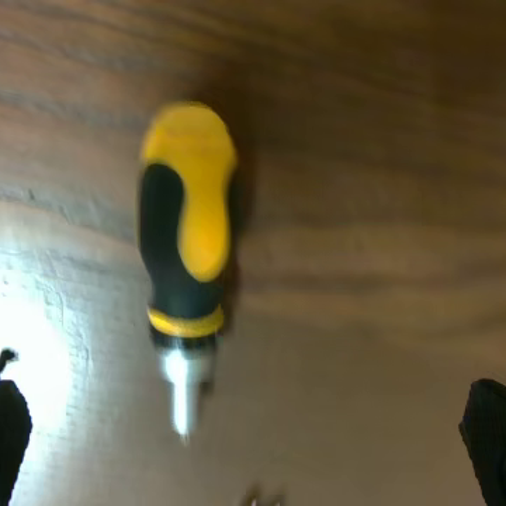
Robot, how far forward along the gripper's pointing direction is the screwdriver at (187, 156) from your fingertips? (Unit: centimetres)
around 5.0 cm
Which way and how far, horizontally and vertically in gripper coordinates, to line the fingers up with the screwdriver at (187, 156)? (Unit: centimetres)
left: 1.5 cm; up: 4.3 cm
